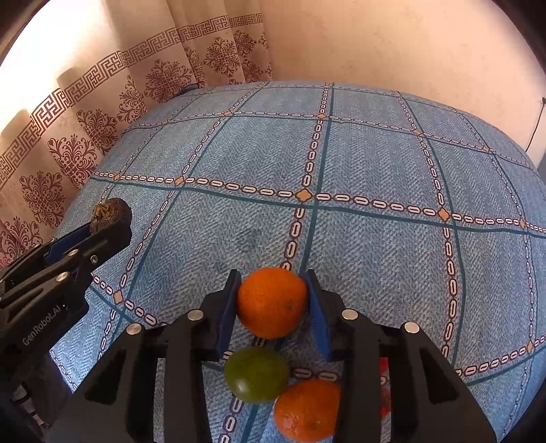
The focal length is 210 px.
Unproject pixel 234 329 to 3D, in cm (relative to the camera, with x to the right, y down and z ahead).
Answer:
(-2.3, 6.7, 12.1)

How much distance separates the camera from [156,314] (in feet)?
0.422

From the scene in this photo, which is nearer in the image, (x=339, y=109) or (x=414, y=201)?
(x=414, y=201)

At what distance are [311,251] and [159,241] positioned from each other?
0.415ft

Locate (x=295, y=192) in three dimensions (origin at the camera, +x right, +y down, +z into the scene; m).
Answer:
(0.021, -0.026, 0.173)

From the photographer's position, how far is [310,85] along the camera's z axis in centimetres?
31.1

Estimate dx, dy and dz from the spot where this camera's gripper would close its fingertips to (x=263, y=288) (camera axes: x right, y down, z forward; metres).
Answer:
(-0.004, -0.007, -0.037)

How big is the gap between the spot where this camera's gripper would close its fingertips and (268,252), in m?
0.025

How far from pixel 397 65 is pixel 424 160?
0.824 m

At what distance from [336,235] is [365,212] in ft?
0.104

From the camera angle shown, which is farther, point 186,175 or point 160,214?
point 186,175

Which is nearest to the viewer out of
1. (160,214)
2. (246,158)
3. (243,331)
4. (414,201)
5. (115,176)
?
(243,331)

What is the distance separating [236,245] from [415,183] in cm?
16.7

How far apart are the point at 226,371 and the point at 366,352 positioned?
71 mm

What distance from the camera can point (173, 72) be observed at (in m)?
0.388

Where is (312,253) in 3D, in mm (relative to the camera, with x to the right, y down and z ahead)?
(29, 20, 142)

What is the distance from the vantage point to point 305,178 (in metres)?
0.179

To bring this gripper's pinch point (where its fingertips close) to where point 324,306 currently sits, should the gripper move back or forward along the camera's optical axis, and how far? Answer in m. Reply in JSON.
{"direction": "back", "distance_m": 0.049}

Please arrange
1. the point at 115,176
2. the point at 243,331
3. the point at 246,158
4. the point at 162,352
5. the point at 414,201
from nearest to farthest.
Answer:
the point at 162,352 → the point at 243,331 → the point at 414,201 → the point at 246,158 → the point at 115,176

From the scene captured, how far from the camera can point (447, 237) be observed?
4.92 inches

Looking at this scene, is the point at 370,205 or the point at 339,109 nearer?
the point at 370,205

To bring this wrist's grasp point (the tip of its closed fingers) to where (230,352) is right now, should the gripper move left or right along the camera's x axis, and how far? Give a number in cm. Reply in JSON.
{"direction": "left", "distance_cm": 2.7}

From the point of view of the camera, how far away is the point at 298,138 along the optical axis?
21.0cm

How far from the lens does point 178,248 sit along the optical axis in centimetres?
15.8

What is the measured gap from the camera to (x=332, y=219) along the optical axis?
0.153 meters

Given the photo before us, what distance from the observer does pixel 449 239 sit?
123 mm

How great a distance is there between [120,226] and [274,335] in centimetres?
11.4
